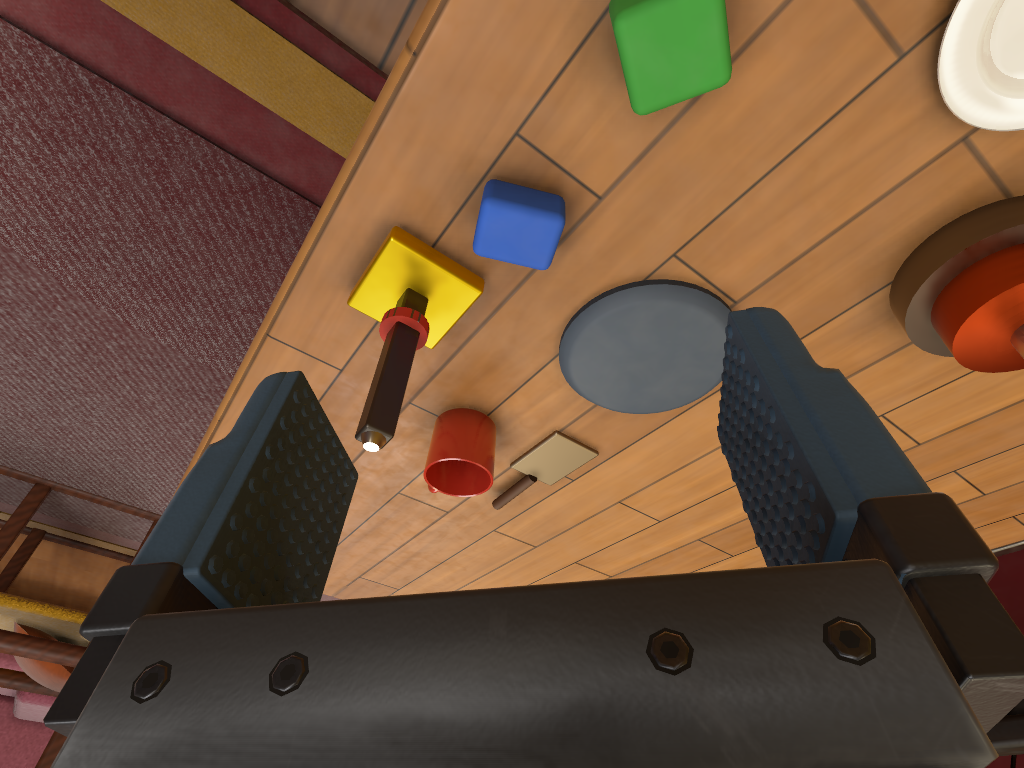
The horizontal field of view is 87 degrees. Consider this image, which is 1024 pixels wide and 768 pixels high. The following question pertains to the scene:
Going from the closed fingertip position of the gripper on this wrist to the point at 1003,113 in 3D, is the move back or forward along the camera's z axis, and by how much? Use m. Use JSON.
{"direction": "forward", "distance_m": 0.252}

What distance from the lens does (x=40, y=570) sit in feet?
10.674

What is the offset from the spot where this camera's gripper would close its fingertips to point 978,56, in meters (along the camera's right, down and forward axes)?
(0.308, -0.222, 0.229)

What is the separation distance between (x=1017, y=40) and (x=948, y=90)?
0.140 feet

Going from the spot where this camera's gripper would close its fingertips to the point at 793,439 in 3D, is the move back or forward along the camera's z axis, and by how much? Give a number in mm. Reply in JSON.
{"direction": "back", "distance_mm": 46}

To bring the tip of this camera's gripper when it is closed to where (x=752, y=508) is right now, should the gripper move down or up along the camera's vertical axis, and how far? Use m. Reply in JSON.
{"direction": "down", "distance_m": 0.021}

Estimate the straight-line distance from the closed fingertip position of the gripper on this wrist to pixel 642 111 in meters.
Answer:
0.303

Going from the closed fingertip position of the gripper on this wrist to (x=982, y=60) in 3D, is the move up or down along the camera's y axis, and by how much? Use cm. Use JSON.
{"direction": "up", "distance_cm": 22.1}

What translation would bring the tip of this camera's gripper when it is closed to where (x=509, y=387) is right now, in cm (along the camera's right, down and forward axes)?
(-0.5, -0.1, 51.3)

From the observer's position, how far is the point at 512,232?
1.451 ft

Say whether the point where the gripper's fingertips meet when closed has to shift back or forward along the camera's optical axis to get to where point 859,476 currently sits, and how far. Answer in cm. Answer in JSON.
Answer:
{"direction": "back", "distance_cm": 5.5}

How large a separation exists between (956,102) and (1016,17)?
5.1cm

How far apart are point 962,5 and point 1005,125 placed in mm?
102

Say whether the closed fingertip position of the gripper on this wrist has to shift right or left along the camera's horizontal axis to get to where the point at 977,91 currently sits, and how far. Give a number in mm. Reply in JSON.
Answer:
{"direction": "right", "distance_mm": 320}

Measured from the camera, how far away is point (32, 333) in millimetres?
1684

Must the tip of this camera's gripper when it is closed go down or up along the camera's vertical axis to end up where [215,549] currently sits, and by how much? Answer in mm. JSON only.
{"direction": "down", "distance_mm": 23}

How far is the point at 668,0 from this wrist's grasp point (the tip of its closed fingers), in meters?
0.302

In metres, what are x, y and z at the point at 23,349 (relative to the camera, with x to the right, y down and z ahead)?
(-1.570, -0.111, 1.741)

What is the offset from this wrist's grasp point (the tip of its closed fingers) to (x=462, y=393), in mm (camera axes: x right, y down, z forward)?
(-62, 7, 526)

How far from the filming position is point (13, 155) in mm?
1251
